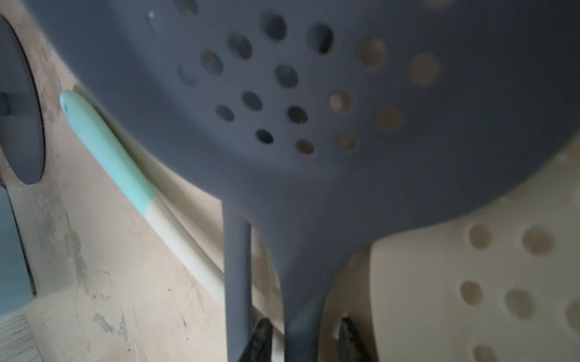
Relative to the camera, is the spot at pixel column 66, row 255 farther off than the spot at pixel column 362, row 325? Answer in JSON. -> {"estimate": true}
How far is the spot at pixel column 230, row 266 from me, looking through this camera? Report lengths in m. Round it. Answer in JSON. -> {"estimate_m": 0.10}
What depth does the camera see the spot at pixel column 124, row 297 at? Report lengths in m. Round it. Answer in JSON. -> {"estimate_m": 0.21}
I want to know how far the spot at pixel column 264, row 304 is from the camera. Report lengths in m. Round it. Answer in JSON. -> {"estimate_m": 0.12}
